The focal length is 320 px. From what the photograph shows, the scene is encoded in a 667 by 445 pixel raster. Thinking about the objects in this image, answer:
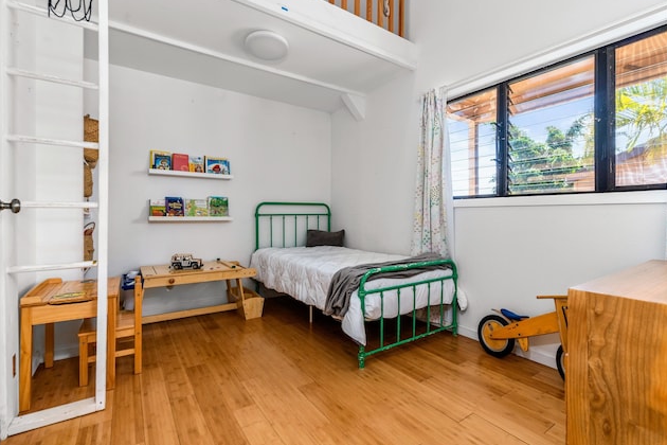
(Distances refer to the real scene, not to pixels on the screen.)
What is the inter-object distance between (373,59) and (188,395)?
2907mm

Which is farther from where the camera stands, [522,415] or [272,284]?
[272,284]

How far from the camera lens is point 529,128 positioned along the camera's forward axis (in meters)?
2.26

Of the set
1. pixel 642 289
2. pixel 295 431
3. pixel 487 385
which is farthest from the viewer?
pixel 487 385

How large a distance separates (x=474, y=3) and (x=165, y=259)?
356 centimetres

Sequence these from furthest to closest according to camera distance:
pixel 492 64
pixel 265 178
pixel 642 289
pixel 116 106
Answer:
pixel 265 178
pixel 116 106
pixel 492 64
pixel 642 289

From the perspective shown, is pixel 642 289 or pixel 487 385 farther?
pixel 487 385

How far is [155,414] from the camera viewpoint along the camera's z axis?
1.58 metres

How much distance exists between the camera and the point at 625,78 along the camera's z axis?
183 centimetres

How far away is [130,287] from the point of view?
257 cm

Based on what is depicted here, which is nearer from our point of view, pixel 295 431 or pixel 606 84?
pixel 295 431

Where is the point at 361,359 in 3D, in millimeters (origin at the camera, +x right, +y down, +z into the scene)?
(182, 890, 2064)

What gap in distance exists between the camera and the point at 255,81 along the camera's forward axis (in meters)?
3.28

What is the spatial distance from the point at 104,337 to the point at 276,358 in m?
1.06

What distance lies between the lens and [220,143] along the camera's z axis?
349 centimetres

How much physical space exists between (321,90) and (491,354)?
302 centimetres

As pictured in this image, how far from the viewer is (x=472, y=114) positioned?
262cm

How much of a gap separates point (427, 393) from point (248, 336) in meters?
1.50

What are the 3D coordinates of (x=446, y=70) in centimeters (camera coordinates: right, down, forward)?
(96, -130, 271)

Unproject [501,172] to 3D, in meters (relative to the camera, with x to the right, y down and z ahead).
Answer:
(1.28, -0.38, 2.42)

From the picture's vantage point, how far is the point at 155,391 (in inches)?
70.5

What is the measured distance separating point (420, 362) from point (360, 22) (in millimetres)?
2647

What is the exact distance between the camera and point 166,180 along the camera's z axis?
318 centimetres
